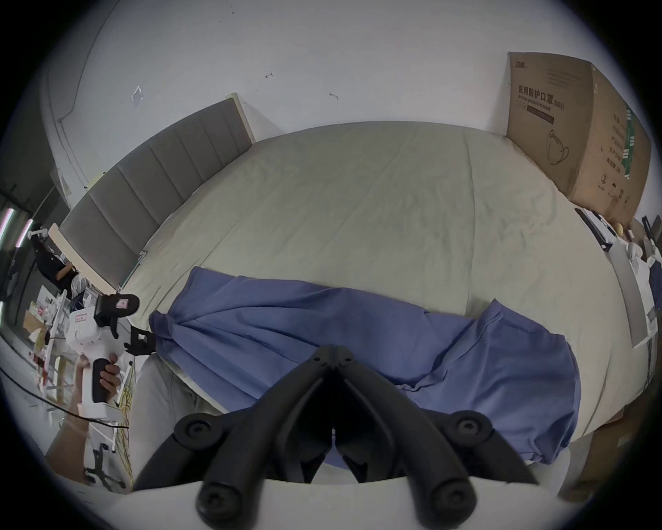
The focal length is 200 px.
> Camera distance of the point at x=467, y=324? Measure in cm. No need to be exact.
18 cm or so.
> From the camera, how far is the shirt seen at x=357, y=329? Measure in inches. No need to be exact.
It's 8 in away.
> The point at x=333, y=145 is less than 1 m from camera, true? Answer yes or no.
yes
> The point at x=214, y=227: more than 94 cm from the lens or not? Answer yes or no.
no
